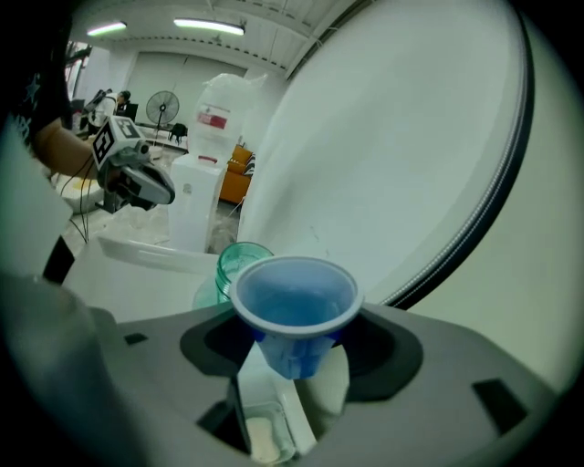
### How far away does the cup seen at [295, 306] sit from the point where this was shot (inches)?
4.0 inches.

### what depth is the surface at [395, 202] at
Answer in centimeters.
12.4 centimeters.

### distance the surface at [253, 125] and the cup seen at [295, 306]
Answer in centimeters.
397.1 centimeters.

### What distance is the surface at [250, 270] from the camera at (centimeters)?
8.6 centimeters.

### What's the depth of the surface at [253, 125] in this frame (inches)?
111.4 inches.

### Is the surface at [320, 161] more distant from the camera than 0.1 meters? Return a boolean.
True

